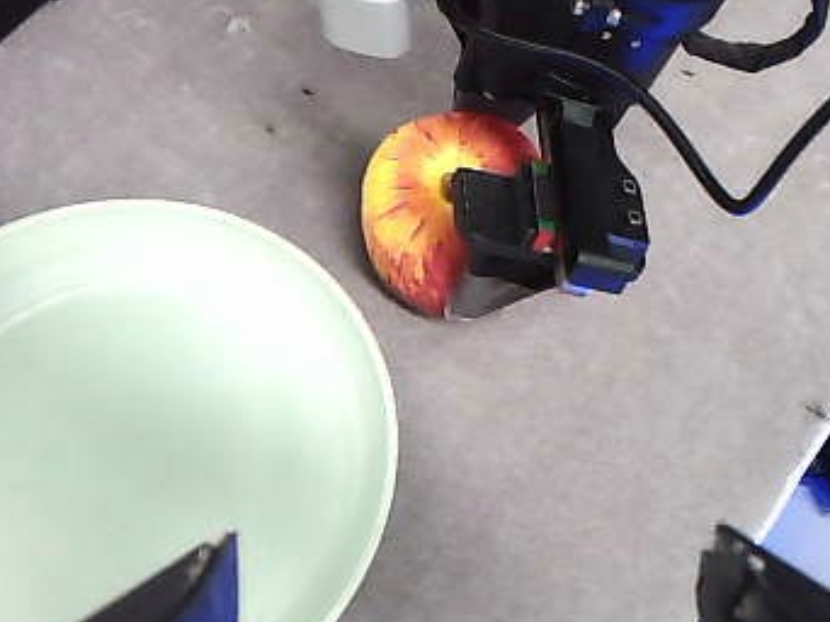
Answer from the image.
- How far would my fingertips travel in a straight line to get to the green plate at pixel (112, 385)? Roughly is fine. Don't use digits.
- Thirty-two centimetres.
- If we only count the gripper's forward direction, how far is the apple at pixel (416, 246) from the fingertips? Roughly is fine. Don't use digits.
- Twenty-six centimetres.
- Is the apple at pixel (416, 246) found on the right side of the jaws from the camera's view?
- No.
